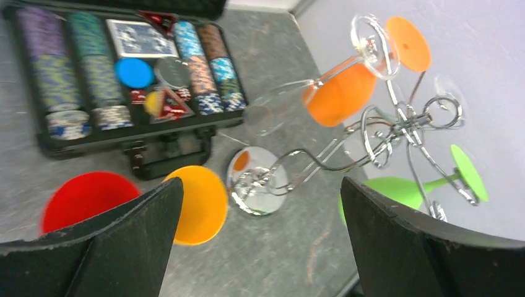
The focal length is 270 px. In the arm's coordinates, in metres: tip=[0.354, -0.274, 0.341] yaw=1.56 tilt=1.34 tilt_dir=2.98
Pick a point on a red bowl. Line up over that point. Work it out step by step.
Red bowl: pixel (99, 190)
Going straight down, the gripper lands at: (144, 235)
Gap right in the image ≈ -0.073 m
Gap up in the image ≈ 0.025 m
Image right, in the arm's axes = (cos(yaw), sin(yaw)) = (cos(1.56), sin(1.56)) = (0.011, 1.000)
Image up, in the arm's axes = (-sin(yaw), cos(yaw)) = (-1.000, 0.011)
Move = gap right × image right + gap up × image up = -0.073 × (0.011, 1.000) + 0.025 × (-1.000, 0.011) = (-0.026, -0.073) m
Target = tip + move = (0.354, -0.274) + (-0.026, -0.073) = (0.328, -0.347) m
Length of the move = √((-0.026)² + (-0.073)²) = 0.077 m
Lined up to begin with (within 0.02 m)? 0.077 ≥ 0.02, so no
